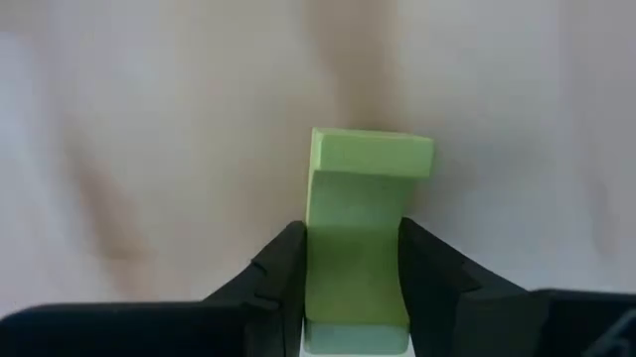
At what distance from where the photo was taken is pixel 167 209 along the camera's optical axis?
11.3 centimetres

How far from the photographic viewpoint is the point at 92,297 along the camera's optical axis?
117 millimetres

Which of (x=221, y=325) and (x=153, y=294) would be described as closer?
(x=221, y=325)

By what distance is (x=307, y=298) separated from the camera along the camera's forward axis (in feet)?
0.283

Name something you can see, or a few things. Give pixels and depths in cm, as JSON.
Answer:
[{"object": "light green block", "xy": [360, 228], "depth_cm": 9.1}]

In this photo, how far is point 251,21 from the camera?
0.106 m

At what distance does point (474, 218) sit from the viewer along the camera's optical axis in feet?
0.387

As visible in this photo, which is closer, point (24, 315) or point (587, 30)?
point (24, 315)

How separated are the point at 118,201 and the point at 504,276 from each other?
144 millimetres

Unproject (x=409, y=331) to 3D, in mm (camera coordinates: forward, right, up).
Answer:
(87, 24, -41)

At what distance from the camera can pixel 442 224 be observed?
0.118 meters

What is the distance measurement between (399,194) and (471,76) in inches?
2.20

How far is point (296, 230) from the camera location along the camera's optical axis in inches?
3.77

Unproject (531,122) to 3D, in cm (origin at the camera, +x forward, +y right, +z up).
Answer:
(11.4, 7.5, 2.1)

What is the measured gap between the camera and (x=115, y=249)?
11.5cm

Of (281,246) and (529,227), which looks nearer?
(281,246)

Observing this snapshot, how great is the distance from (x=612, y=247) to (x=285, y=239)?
0.413ft

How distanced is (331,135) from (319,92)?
0.117ft
